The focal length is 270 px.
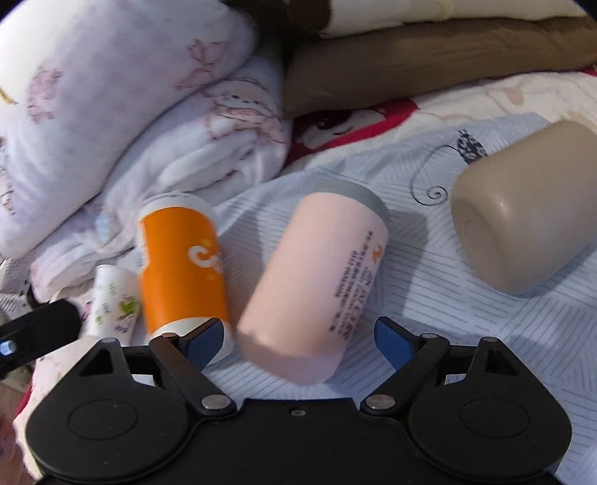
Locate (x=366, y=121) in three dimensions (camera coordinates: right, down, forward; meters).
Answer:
(0.090, -0.178, 0.319)

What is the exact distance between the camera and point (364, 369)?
152 mm

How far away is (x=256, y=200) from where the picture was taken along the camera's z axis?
0.881 ft

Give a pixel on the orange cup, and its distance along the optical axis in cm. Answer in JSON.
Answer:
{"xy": [183, 261], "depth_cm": 19.2}

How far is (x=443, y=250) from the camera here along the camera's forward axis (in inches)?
6.57

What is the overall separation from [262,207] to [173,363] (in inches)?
8.29

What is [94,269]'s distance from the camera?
1.325 ft

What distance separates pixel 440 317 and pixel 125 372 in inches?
6.20

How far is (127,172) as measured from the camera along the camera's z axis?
0.276 m

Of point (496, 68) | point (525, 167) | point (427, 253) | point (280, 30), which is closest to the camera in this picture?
point (525, 167)

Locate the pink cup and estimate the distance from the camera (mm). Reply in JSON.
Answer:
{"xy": [313, 276], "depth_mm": 139}

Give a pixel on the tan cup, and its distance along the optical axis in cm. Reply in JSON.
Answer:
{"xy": [522, 220], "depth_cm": 9.0}

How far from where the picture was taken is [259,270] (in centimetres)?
23.3

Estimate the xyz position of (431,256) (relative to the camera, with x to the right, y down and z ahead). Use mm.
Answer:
(89, -2, 169)

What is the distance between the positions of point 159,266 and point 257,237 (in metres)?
0.098

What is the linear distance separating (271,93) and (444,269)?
0.288 metres

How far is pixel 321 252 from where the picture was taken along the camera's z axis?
14.3 cm

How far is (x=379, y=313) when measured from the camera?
6.58 inches

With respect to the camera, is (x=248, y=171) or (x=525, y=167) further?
(x=248, y=171)

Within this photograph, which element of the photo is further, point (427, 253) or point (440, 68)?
point (440, 68)
